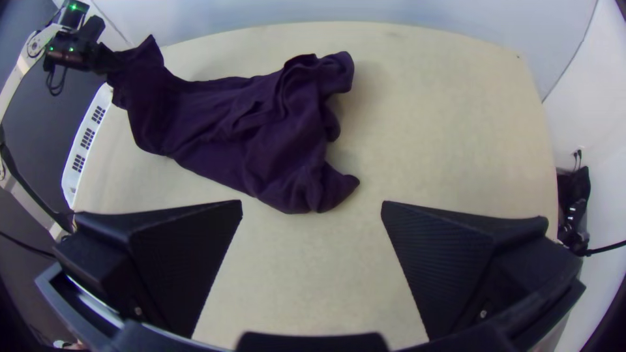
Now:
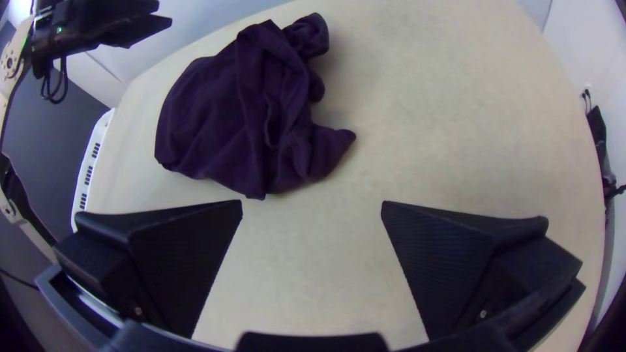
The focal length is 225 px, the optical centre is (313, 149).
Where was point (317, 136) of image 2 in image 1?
[328, 179]
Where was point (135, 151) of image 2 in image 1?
hidden
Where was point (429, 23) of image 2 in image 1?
[445, 83]
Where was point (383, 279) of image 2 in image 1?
[358, 295]
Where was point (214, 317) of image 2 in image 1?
[212, 305]
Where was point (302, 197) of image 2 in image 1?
[306, 222]
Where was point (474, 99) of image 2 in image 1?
[462, 168]
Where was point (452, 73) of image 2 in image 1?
[451, 141]
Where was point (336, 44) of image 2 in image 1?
[357, 84]
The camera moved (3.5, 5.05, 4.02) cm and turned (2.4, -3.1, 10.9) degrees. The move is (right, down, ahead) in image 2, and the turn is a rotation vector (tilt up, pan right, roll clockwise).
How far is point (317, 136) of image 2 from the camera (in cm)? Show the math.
Same point in image 1: (328, 179)
Lens distortion: small
Corrected for the turn = (328, 179) rotated by (-2.4, 3.1, -10.9) degrees = (347, 184)
Parallax in y = 184 - 136 = 48 px
Pixels from centre = 184 - 149 = 35 px
Depth = (focal length × move down - pixels from centre × move ahead) / parallax = (225 × 5.05 - 35 × 4.02) / 48 = (1136.25 - 140.7) / 48 = 995.55 / 48 = 20.7 cm
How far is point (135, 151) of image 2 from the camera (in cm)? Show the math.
Same point in image 1: hidden, so can't triangulate
Depth by eye ≈ 39.7 cm
